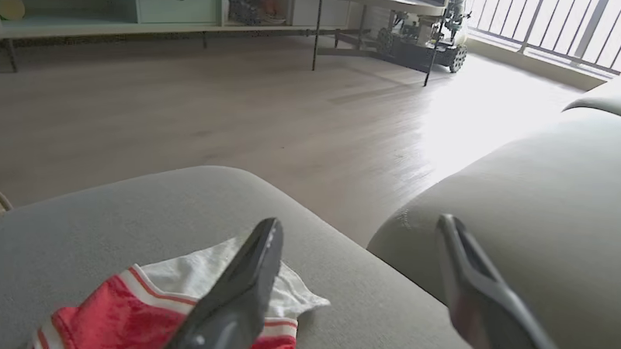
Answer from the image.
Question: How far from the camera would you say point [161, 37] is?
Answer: 2490 mm

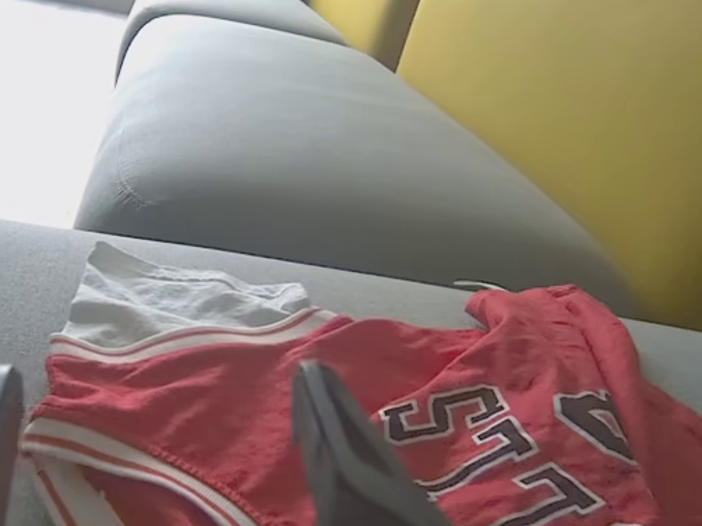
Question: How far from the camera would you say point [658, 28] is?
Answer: 940 mm

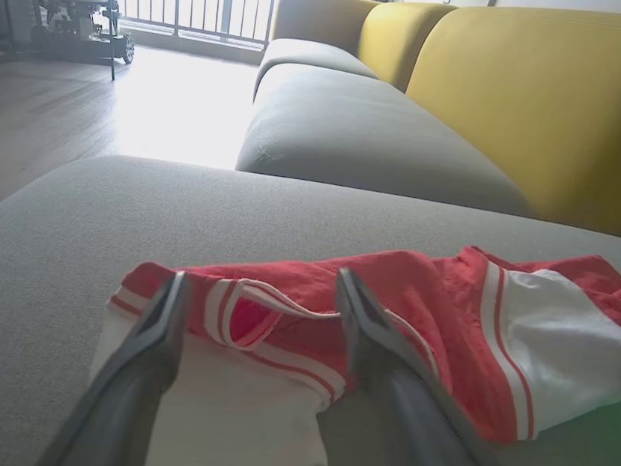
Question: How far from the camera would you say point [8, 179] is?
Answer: 1012 mm

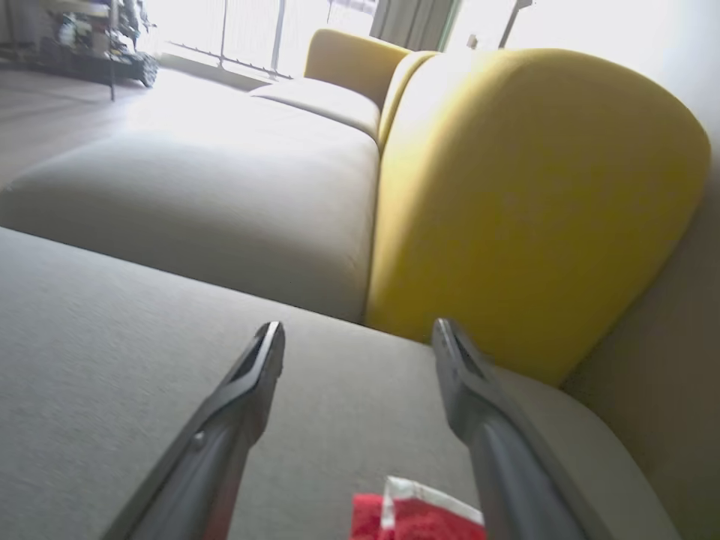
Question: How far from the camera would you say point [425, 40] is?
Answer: 3257 mm

